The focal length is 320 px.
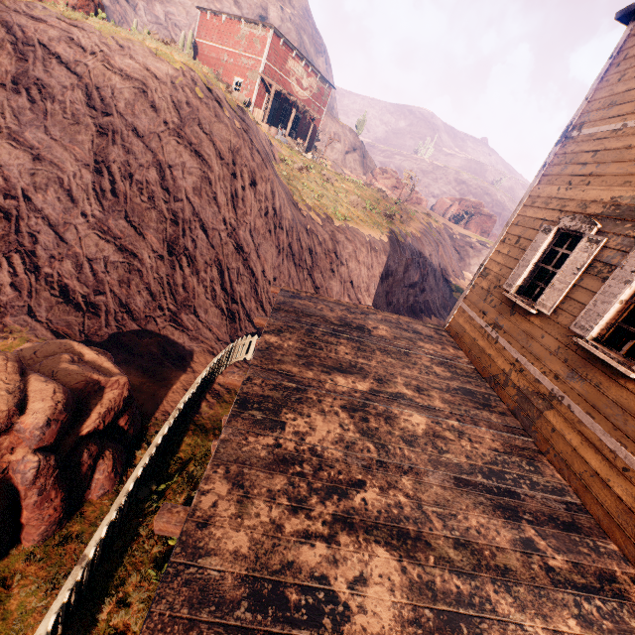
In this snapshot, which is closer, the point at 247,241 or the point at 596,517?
the point at 596,517

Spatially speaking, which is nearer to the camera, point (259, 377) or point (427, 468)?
point (427, 468)

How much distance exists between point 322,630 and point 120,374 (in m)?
5.95

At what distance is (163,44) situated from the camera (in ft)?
41.9

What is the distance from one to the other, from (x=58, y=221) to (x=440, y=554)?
11933 millimetres

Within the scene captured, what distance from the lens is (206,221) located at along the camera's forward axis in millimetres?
11641

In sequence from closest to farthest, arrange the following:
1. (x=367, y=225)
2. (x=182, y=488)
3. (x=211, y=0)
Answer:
(x=182, y=488) < (x=367, y=225) < (x=211, y=0)

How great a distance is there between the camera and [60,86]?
10.3 meters

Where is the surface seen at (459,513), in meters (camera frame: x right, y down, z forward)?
(1.47, 2.02, 3.28)

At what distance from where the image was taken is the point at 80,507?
5.53 m

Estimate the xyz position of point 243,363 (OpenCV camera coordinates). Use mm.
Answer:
(-2528, 1578, 10859)

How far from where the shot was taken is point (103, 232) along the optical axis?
32.4 ft

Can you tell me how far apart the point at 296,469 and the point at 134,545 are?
415 centimetres

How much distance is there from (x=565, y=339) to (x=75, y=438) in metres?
8.08

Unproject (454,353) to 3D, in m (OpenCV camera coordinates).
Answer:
(3.03, 0.80, 7.01)

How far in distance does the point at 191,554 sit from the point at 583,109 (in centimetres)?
943

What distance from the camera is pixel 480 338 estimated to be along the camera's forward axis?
22.4ft

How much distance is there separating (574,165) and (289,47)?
27.9m

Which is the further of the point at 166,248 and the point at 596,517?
the point at 166,248

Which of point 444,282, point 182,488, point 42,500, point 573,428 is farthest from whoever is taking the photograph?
point 444,282

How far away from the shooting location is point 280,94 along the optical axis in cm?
2706

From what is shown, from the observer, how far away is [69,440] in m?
5.27

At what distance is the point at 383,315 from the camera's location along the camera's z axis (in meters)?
8.05
